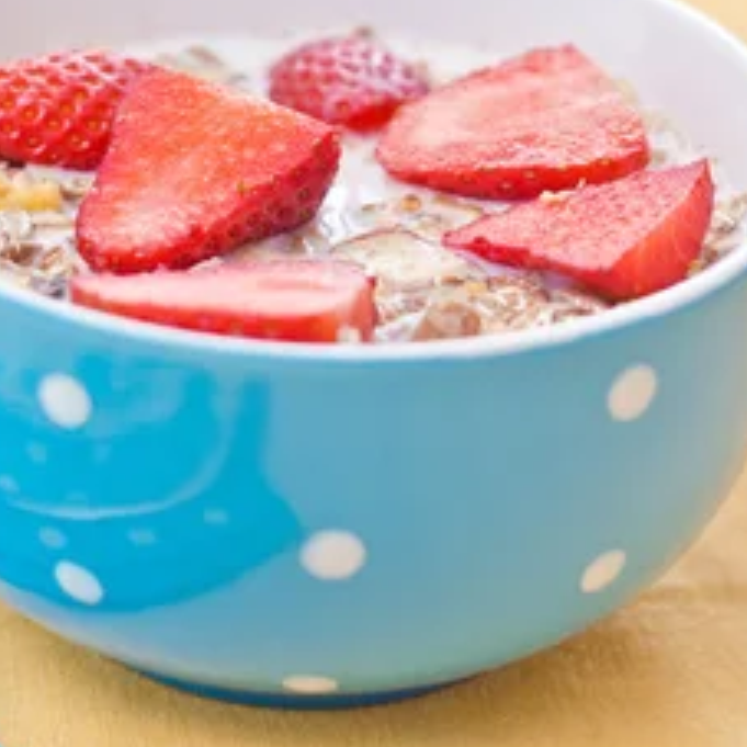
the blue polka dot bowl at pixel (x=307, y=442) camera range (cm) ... 60
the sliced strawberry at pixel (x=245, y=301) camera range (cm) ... 61
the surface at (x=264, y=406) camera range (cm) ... 60
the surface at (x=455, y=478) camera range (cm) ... 60
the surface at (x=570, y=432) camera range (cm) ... 61
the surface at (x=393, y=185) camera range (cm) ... 66
